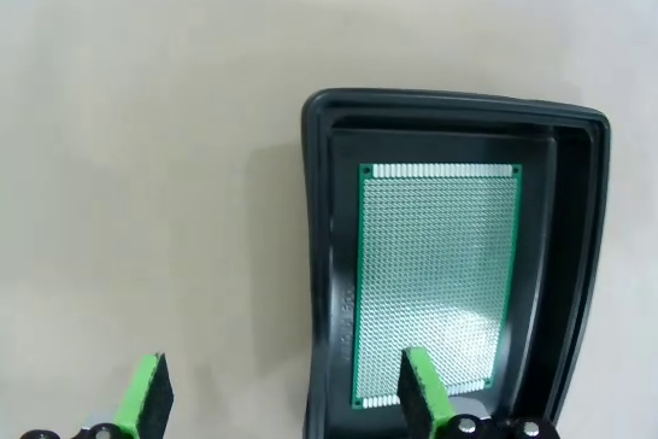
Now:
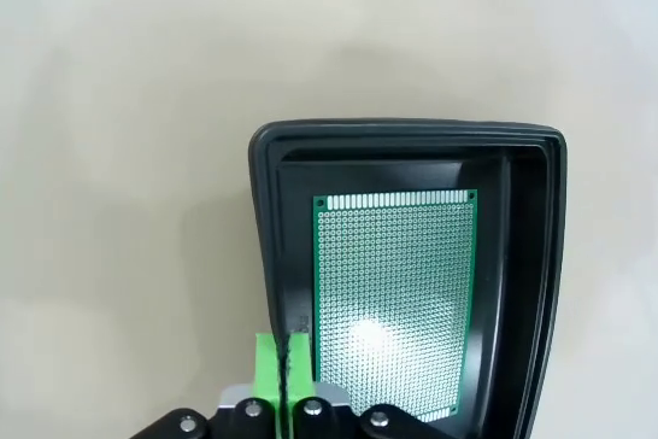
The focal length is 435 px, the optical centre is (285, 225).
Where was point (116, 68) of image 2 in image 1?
[73, 36]
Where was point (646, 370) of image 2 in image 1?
[640, 349]
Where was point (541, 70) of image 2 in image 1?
[525, 28]
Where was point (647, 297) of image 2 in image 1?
[642, 272]
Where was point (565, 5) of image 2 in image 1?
out of view
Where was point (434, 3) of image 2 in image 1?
out of view
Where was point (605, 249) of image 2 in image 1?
hidden
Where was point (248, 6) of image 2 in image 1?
out of view
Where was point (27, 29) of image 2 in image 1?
out of view
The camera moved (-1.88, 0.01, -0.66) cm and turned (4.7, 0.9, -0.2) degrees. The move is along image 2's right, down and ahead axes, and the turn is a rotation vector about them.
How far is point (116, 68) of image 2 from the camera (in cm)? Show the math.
Match in image 1: (73, 36)
Lens distortion: too large to triangulate
Depth ≈ 16.4 cm
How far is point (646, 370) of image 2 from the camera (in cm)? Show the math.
Match in image 1: (640, 349)
Lens distortion: too large to triangulate
Depth ≈ 22.9 cm
